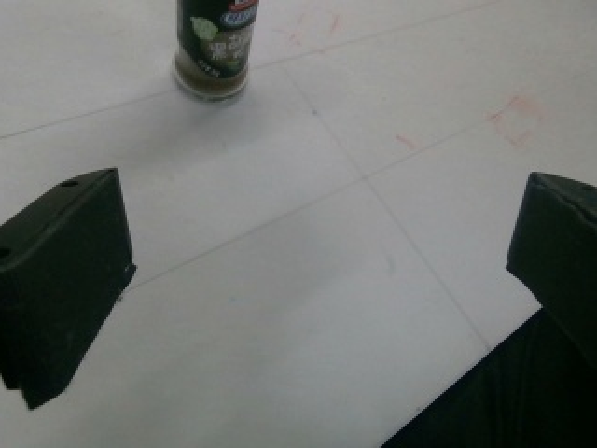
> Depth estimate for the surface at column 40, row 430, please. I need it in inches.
5.5 in from the camera.
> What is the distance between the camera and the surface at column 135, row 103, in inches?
Approximately 8.3 in.
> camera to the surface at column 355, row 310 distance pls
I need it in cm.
The depth is 19.0 cm.
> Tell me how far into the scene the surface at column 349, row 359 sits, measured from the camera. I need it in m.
Close to 0.179 m.
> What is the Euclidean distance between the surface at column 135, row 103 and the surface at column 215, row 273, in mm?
Approximately 102 mm.
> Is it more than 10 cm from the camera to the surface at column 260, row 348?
Yes.
